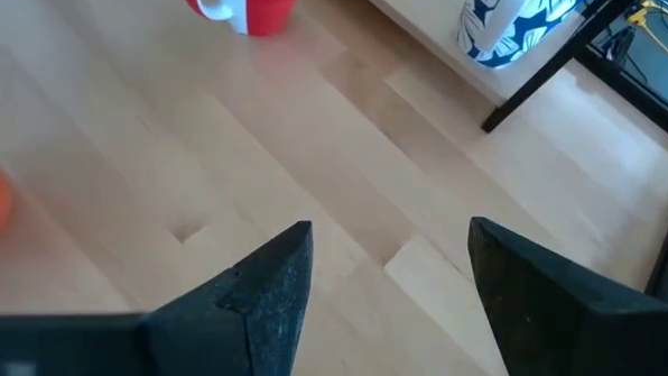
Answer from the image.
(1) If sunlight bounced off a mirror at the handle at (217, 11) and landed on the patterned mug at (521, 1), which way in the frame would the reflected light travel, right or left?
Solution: Right
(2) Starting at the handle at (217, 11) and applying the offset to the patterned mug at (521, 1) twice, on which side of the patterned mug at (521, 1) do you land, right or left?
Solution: Right
